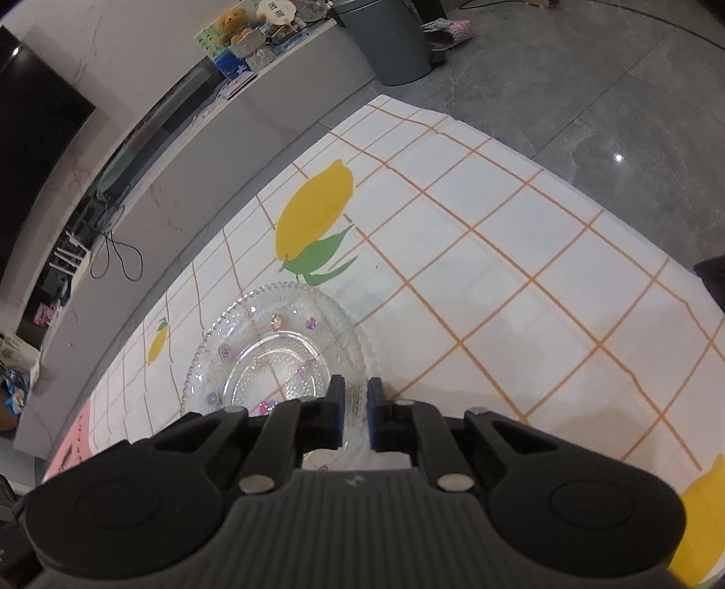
Looking through the camera, point 321,286 is about 207 millimeters away.
Point 376,77 is at a depth of 1102 millimeters.
The depth of point 356,218 is 219 millimeters.
A straight line from point 321,286 to point 627,371 would be 172 millimeters long.
Point 627,371 sits 108 millimeters from the camera.
Seen from the camera, point 353,43 lies at a depth of 972 millimeters.
The depth of point 337,77 is 1050 millimeters.
